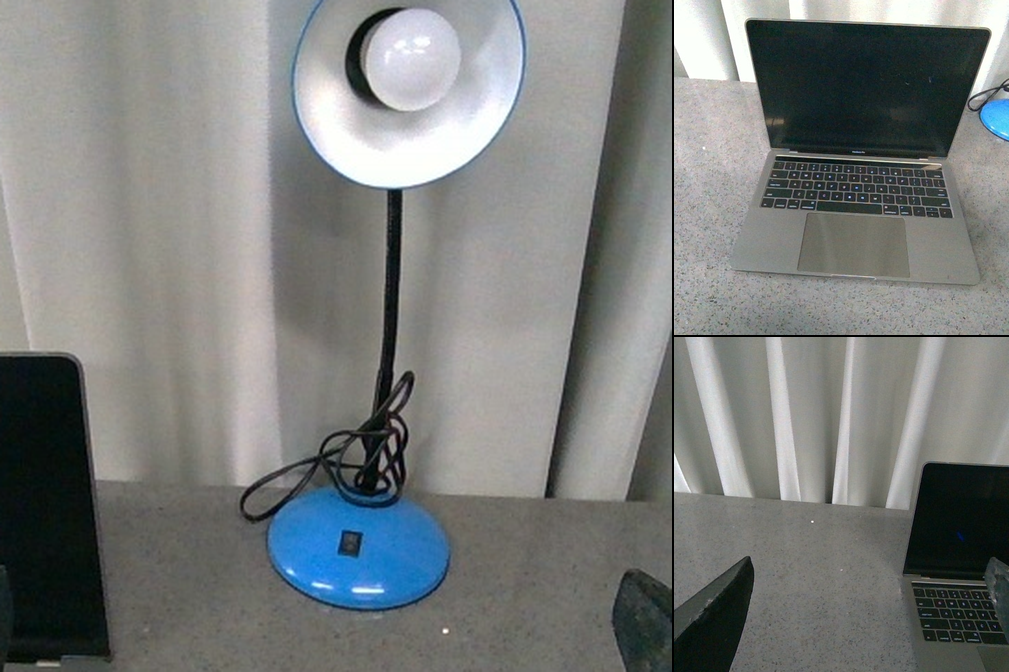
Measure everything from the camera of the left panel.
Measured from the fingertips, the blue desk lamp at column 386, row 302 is 42.8 cm away.
